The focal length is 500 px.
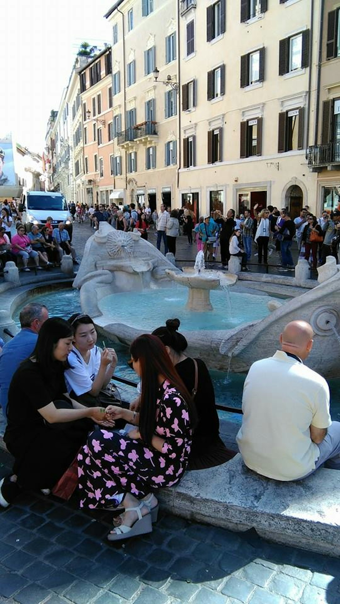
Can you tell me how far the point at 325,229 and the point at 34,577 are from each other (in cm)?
1282

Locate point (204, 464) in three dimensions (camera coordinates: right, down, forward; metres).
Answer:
(0.22, 1.03, 3.14)

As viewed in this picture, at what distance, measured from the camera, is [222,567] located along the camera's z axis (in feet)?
8.31

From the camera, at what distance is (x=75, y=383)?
3756mm

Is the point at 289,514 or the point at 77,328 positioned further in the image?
the point at 77,328

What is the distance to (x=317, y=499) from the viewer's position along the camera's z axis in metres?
2.80

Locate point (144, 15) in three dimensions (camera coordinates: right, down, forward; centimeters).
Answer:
(-168, -1884, 3256)

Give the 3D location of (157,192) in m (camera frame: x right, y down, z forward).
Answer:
(-0.80, -7.20, 32.56)

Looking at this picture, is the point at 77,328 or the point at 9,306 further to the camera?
the point at 9,306

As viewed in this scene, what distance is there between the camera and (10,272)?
36.1 feet

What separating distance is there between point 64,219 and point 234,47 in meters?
11.9

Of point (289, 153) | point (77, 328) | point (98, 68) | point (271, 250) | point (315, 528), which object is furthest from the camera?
point (98, 68)

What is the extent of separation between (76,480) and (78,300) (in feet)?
25.7

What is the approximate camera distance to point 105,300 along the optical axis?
9109 mm

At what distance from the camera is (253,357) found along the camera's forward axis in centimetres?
546

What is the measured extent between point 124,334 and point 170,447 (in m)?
3.80

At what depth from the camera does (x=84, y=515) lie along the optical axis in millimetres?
3014

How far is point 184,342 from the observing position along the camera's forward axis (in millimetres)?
3166

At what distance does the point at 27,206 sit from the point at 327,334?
19.0 metres

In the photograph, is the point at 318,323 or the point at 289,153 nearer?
the point at 318,323

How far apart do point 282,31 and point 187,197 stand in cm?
1054

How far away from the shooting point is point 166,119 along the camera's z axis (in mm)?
31016

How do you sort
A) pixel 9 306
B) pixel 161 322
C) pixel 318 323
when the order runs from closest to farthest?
pixel 318 323, pixel 161 322, pixel 9 306
